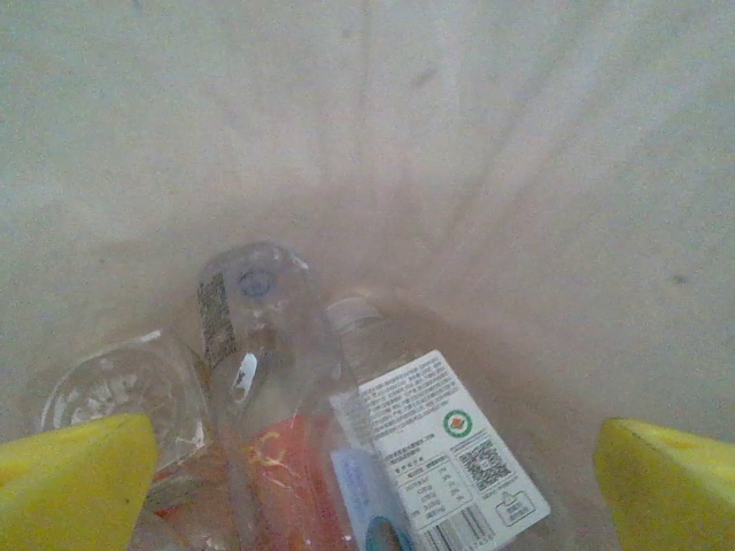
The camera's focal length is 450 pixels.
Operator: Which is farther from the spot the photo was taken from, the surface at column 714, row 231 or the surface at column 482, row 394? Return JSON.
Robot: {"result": "surface at column 482, row 394"}
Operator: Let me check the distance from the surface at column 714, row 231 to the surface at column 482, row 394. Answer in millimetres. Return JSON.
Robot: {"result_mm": 128}
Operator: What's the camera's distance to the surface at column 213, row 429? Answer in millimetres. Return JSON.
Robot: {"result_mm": 166}
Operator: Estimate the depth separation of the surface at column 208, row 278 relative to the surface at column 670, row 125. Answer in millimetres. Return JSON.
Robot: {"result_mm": 94}
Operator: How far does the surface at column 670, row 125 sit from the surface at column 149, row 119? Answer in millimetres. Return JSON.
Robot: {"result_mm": 128}
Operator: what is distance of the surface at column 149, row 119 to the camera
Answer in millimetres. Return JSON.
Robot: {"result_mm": 120}
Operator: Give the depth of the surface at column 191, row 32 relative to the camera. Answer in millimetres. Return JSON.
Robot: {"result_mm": 102}
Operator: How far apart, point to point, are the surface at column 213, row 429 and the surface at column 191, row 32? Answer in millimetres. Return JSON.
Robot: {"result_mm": 132}
